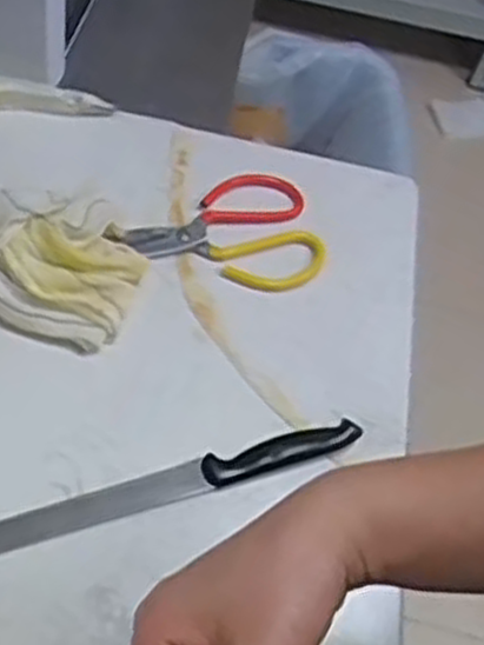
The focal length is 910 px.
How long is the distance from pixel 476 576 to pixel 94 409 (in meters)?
0.358

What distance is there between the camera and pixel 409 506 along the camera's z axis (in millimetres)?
429

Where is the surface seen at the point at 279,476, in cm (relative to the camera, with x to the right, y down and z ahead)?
(2.7, 11.3, 70.8)

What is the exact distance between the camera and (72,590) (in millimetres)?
649

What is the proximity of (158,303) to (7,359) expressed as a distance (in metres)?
0.133

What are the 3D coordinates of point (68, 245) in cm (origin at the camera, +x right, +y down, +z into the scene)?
(-14.5, -6.5, 74.8)

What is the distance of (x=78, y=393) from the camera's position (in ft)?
2.380

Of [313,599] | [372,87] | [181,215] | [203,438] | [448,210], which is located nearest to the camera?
[313,599]

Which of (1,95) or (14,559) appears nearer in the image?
(14,559)

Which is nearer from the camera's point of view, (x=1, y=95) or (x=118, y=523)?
(x=118, y=523)

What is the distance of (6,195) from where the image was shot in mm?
751

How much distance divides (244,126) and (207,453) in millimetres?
808

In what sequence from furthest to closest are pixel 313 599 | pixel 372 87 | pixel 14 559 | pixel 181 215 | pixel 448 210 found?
pixel 448 210 → pixel 372 87 → pixel 181 215 → pixel 14 559 → pixel 313 599

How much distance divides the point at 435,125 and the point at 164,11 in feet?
3.364

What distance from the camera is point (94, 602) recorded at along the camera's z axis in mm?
649

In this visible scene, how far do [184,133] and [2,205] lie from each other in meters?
0.219

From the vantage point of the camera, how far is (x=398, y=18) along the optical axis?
81.05 inches

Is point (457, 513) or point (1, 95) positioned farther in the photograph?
point (1, 95)

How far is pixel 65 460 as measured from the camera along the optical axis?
700 millimetres

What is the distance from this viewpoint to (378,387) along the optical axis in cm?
77.6

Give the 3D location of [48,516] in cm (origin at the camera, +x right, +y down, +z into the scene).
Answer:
(-14.1, 13.9, 67.1)

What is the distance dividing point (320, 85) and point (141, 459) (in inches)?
32.95

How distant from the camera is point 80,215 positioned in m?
0.757
